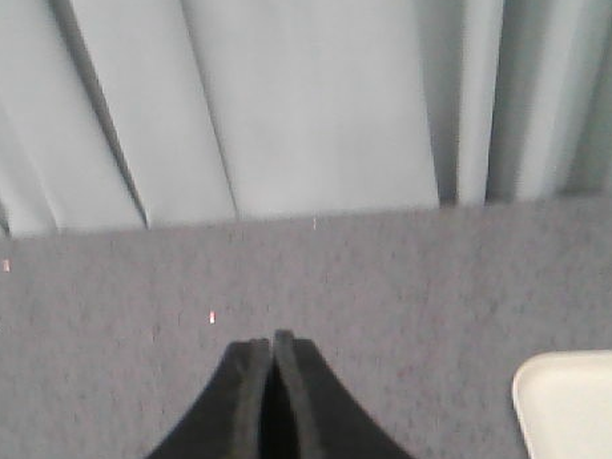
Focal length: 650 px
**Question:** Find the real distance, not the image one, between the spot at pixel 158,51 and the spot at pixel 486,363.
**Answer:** ~335 millimeters

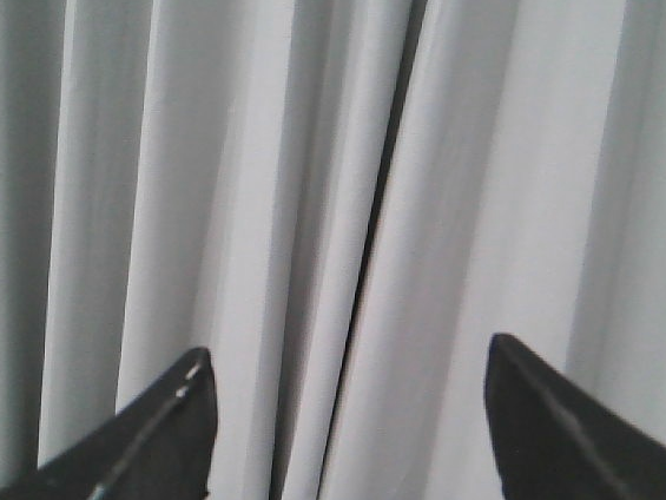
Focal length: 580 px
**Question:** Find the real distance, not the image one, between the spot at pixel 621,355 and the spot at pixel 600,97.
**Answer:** ~287 millimeters

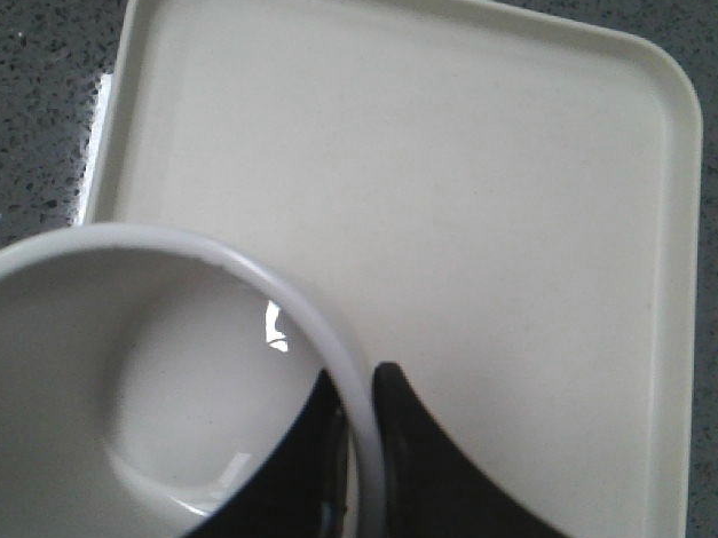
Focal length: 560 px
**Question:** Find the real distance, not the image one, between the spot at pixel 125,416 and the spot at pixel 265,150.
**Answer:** ~100 millimeters

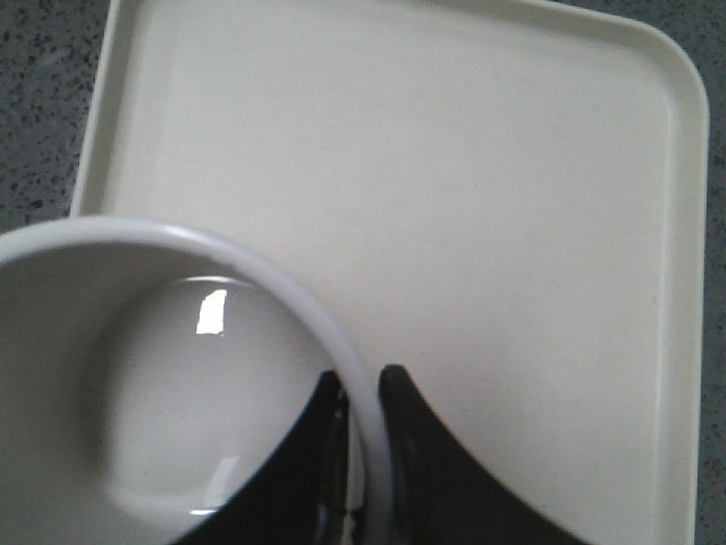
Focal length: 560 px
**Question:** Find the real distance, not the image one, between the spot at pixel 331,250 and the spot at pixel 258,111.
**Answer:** ~55 millimeters

